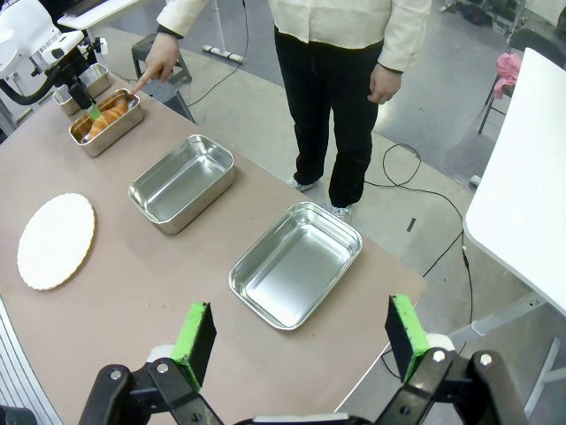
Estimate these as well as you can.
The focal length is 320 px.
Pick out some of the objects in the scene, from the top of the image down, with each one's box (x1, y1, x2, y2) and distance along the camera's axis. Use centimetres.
gray plastic stool: [131, 34, 192, 84], 183.7 cm
white table: [450, 49, 566, 414], 53.6 cm
pink cloth: [494, 53, 522, 99], 150.8 cm
shallow metal tray: [52, 63, 111, 116], 84.7 cm
gray plastic stool: [142, 80, 195, 123], 151.2 cm
shallow metal tray: [69, 89, 143, 157], 68.1 cm
croissant: [85, 99, 128, 141], 67.4 cm
shallow metal tray: [129, 135, 234, 234], 59.8 cm
white round board: [17, 193, 95, 290], 54.3 cm
shallow metal tray: [229, 202, 363, 330], 50.0 cm

